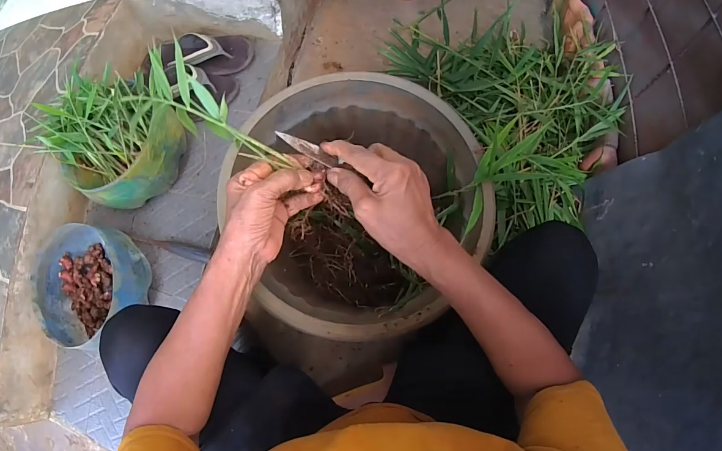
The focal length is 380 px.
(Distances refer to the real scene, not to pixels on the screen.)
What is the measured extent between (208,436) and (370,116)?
0.55m

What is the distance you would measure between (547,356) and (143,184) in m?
0.67

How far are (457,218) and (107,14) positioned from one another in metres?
0.82

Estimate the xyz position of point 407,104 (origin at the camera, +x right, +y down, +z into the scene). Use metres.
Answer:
(0.079, -0.190, 0.574)

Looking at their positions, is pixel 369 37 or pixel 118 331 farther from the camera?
pixel 369 37

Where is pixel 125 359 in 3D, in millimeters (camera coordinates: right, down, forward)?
(-249, 143, 326)

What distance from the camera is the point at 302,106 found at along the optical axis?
58.1 centimetres

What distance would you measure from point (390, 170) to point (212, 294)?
7.80 inches

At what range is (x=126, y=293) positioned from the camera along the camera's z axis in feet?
1.73

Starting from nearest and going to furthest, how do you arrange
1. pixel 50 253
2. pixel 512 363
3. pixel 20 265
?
pixel 512 363, pixel 20 265, pixel 50 253

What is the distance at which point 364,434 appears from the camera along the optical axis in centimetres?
26.5

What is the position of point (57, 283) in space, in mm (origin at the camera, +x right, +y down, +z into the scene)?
(-622, 107, 584)

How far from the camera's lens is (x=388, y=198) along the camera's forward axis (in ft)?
1.09

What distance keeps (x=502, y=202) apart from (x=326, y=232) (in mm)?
382

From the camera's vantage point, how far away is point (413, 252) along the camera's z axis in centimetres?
34.2

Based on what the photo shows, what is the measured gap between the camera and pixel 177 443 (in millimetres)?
270

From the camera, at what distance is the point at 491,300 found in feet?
1.08

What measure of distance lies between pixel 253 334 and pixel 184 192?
0.33 metres

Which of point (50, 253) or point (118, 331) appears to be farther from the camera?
point (50, 253)

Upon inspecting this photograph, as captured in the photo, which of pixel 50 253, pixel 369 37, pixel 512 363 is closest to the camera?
pixel 512 363

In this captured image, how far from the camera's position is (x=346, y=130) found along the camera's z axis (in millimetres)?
665

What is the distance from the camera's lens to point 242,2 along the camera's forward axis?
654 mm

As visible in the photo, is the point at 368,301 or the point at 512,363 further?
the point at 368,301
